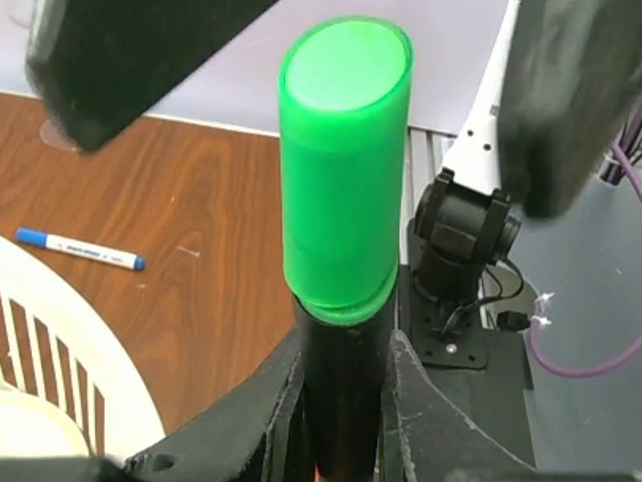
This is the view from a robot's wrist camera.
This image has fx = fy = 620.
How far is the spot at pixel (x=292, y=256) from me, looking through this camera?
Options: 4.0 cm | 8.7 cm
8.7 cm
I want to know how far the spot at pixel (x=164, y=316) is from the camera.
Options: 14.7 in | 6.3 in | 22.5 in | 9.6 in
22.5 in
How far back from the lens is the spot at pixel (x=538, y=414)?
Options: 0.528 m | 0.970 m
0.528 m
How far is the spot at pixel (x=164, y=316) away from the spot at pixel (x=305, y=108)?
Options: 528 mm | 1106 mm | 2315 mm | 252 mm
528 mm
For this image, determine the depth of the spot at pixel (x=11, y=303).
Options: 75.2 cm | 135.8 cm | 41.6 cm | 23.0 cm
41.6 cm
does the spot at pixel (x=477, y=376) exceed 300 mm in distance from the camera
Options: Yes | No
Yes
